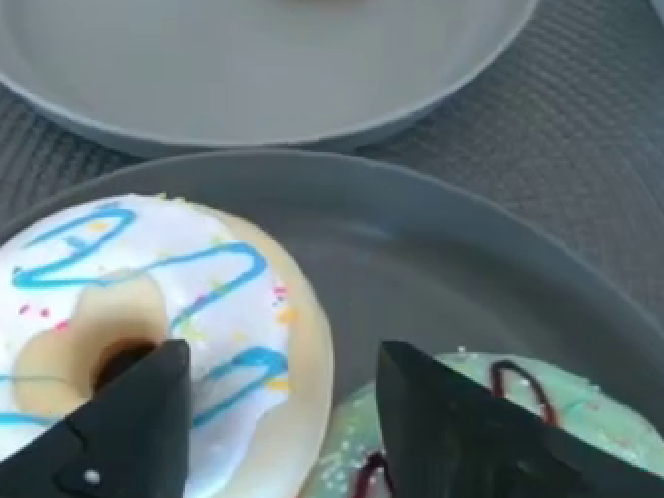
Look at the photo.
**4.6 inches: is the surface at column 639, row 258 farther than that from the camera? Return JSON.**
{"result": true}

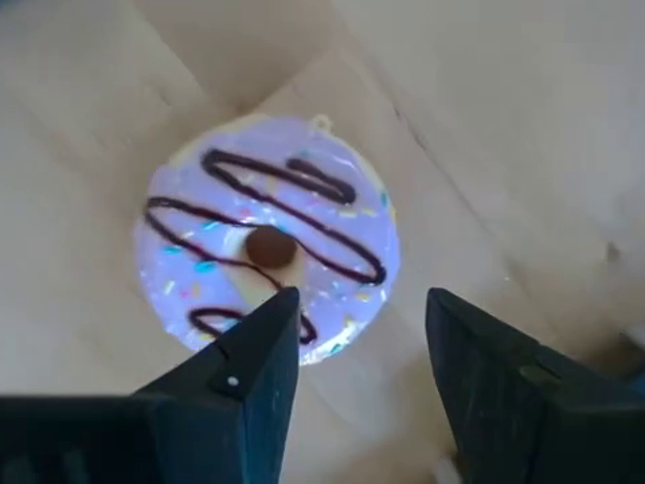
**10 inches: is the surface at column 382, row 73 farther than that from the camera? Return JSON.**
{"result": false}

